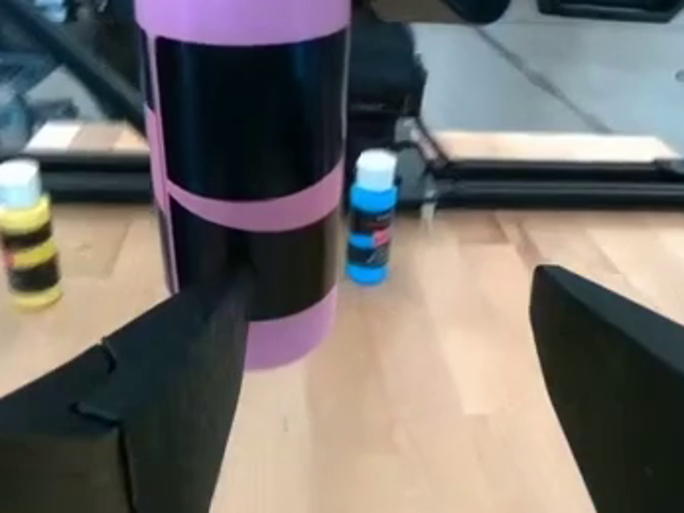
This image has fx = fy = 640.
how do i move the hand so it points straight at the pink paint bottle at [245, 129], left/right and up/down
Left 2.4 centimetres; up 3.0 centimetres
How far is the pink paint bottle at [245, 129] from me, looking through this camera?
9.3 centimetres
